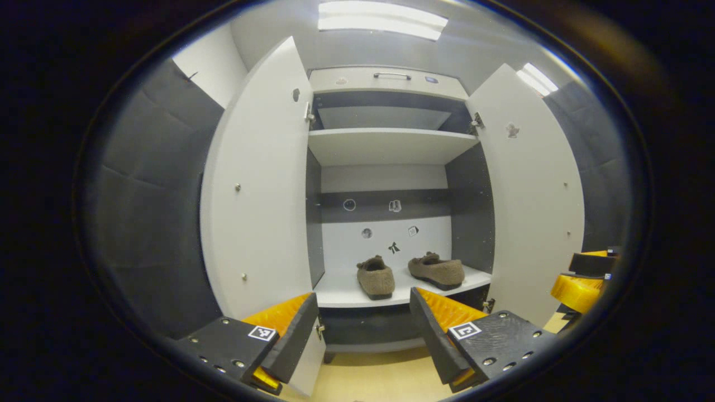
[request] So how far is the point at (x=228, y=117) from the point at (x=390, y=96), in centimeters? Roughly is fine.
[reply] 44 centimetres
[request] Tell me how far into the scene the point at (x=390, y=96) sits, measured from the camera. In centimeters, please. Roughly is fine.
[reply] That's 42 centimetres.
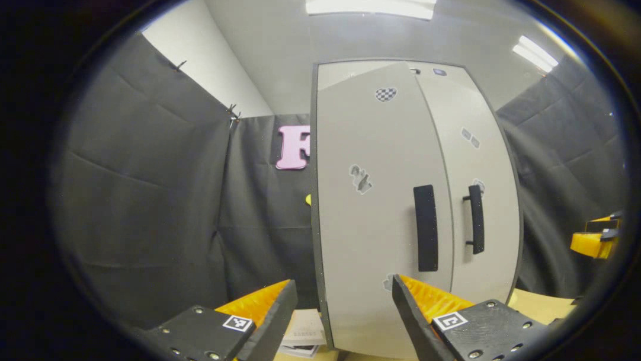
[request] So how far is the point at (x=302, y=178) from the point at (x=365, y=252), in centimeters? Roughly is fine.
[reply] 75 centimetres
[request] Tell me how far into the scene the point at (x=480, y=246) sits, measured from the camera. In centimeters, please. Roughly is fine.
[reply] That's 22 centimetres.
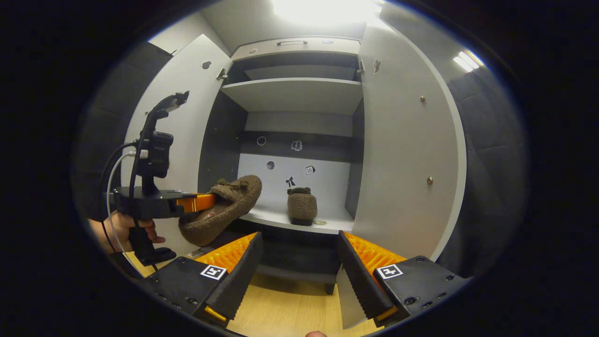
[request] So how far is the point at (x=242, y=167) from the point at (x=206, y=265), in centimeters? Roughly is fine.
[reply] 62 centimetres
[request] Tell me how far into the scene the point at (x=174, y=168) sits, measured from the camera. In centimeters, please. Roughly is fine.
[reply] That's 29 centimetres.
